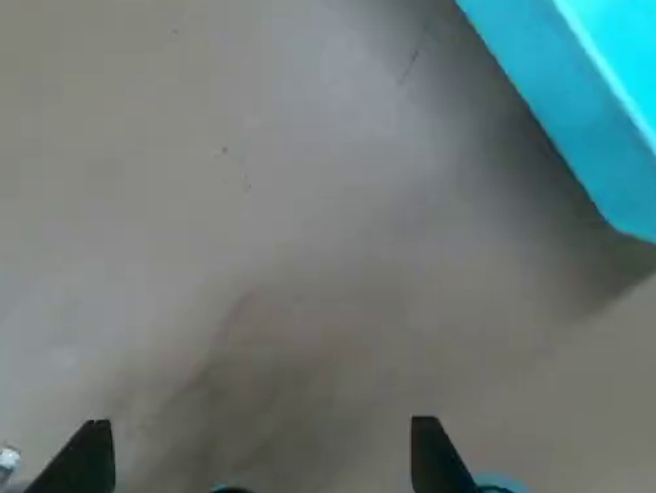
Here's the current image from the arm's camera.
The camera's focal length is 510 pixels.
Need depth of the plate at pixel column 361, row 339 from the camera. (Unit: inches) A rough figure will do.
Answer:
This image doesn't seem to have a plate in it.
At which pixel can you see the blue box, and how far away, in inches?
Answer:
column 566, row 46, 9 in
